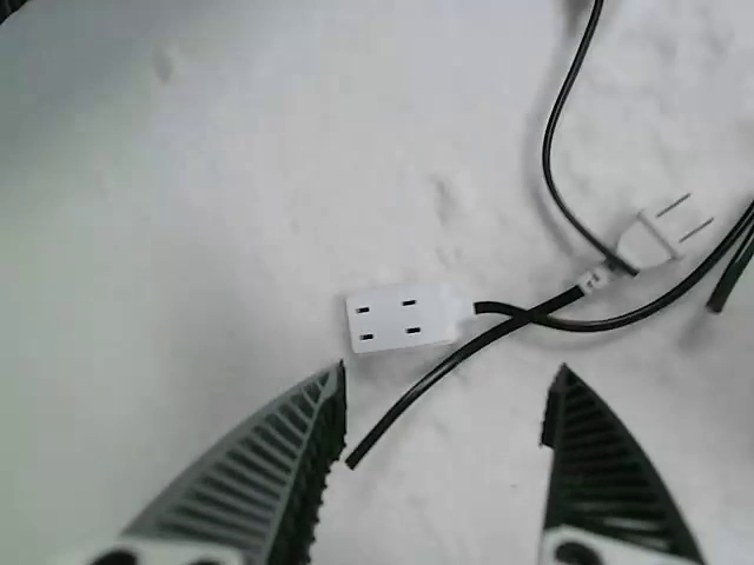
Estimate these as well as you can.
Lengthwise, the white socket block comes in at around 5.6 centimetres.
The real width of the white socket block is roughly 2.7 centimetres.
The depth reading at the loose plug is 21.0 centimetres.
